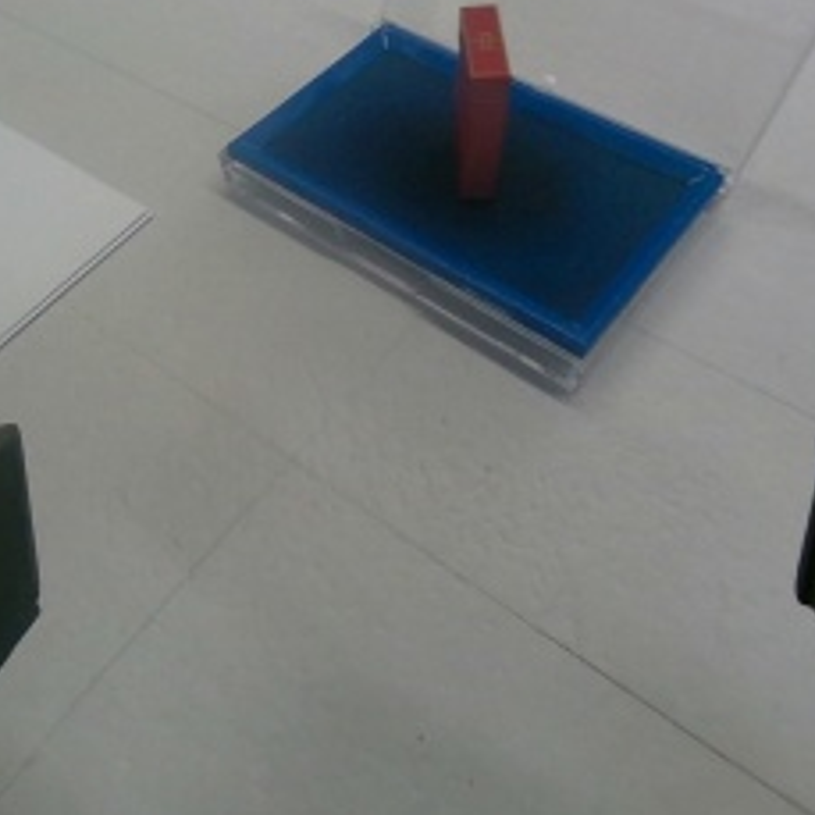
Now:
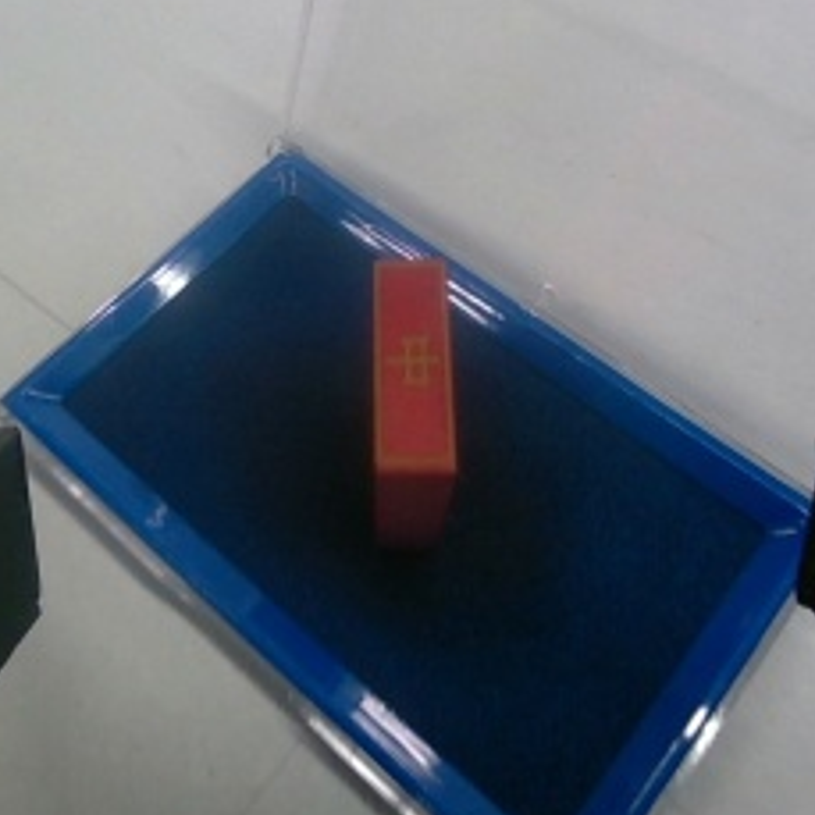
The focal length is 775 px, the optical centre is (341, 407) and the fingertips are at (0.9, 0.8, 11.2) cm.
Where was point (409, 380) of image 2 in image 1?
[483, 48]
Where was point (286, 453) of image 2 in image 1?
[400, 163]
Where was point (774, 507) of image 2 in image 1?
[687, 170]
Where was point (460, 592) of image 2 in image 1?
[510, 218]
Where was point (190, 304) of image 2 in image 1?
[334, 100]
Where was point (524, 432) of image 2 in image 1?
[539, 148]
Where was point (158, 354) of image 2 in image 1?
[317, 122]
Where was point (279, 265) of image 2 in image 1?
[385, 81]
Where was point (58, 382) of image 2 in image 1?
[259, 138]
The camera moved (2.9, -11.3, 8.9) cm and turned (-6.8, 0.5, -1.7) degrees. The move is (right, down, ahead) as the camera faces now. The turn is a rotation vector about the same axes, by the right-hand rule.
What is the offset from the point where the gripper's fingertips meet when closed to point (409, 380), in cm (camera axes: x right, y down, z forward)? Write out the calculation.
Match in image 1: (483, 48)
Lens distortion: small
Corrected for the turn = (483, 48) rotated by (6.8, -0.5, 1.7) degrees = (498, -65)
Shift in y = -65 - 380 = -445 px
Pixels from centre = -65 - 407 = -472 px
Depth = (focal length · move down - pixels from centre · move ahead) / shift = (775 · (-11.3) - (-472) · 8.9) / (-445) = (-8757.5 - (-4200.8)) / (-445) = -4556.7 / (-445) = 10.2 cm
Right of the camera = (x - centre x) · depth / focal length = (409 - 341) · 10.2 / 775 = 0.9 cm
Down from the camera = (y - centre y) · depth / focal length = (380 - 407) · 10.2 / 775 = -0.4 cm
Offset = (right, down, depth) - fingertips = (0.9, -0.4, 10.2) - (0.9, 0.8, 11.2) = (0.0, -1.2, -1.0) cm
Between the fingers? maybe
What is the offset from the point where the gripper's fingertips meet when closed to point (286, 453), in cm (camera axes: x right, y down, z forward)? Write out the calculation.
Match in image 1: (400, 163)
Lens distortion: small
Corrected for the turn = (400, 163) rotated by (6.8, -0.5, 1.7) degrees = (405, 60)
Shift in y = 60 - 453 = -393 px
Pixels from centre = 60 - 407 = -347 px
Depth = (focal length · move down - pixels from centre · move ahead) / shift = (775 · (-11.3) - (-347) · 8.9) / (-393) = (-8757.5 - (-3088.3)) / (-393) = -5669.2 / (-393) = 14.4 cm
Right of the camera = (x - centre x) · depth / focal length = (286 - 341) · 14.4 / 775 = -1.0 cm
Down from the camera = (y - centre y) · depth / focal length = (453 - 407) · 14.4 / 775 = 0.9 cm
Offset = (right, down, depth) - fingertips = (-1.0, 0.9, 14.4) - (0.9, 0.8, 11.2) = (-1.9, 0.1, 3.2) cm
Between the fingers? no
